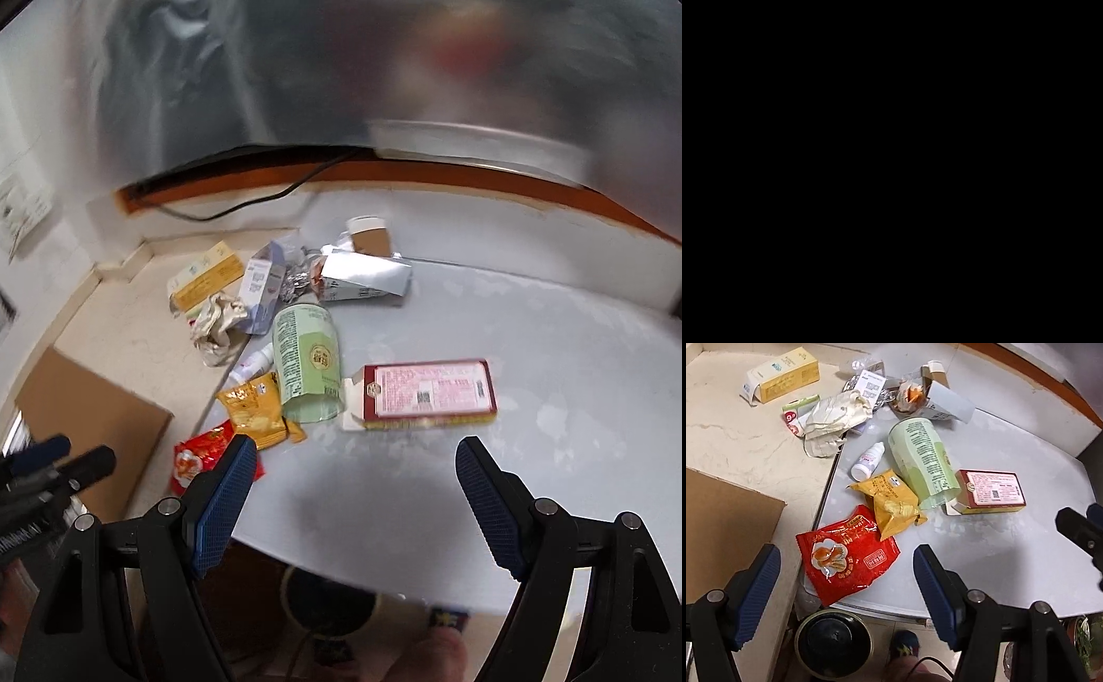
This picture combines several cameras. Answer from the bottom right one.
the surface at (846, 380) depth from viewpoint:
0.392 m
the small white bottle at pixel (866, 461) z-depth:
0.305 m
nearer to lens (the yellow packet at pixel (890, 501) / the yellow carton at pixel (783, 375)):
The yellow packet
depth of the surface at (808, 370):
0.349 m
